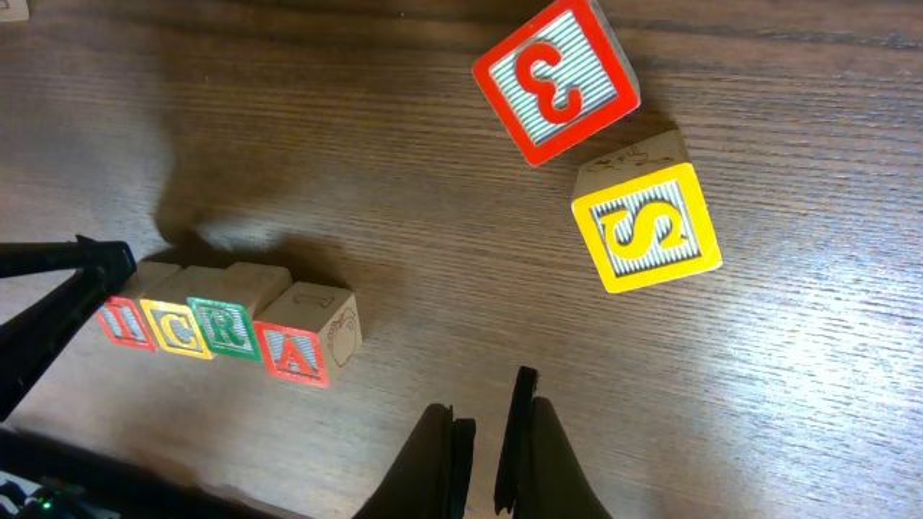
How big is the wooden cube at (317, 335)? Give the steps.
Real size ≈ 4.5 cm
Edge pixels: (255, 326), (360, 342)
Size in pixels = √((360 - 255)² + (342 - 326)²) = 106 px
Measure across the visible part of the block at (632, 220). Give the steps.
Real size ≈ 3.0 cm
Edge pixels: (585, 237), (703, 196)
Size in pixels = √((703 - 585)² + (237 - 196)²) = 125 px
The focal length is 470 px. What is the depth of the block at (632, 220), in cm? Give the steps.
Distance from the camera = focal length · real size / size in pixels = 470 · 3.0 / 125 = 11.3 cm
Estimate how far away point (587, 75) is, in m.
0.107
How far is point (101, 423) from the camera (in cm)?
34.6
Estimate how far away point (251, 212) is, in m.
0.199
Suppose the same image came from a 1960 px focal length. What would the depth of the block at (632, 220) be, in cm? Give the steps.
Distance from the camera = focal length · real size / size in pixels = 1960 · 3.0 / 125 = 47.0 cm
